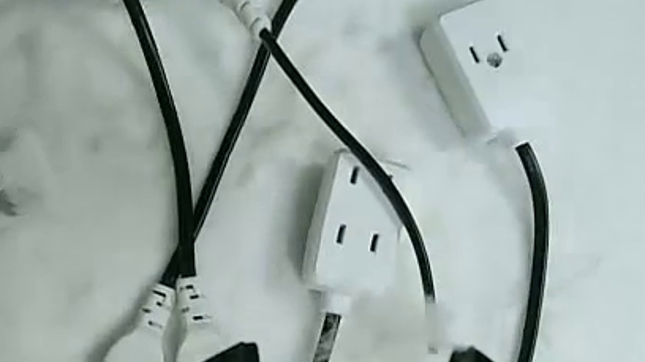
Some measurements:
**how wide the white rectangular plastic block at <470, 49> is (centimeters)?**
About 3.2 centimeters across.

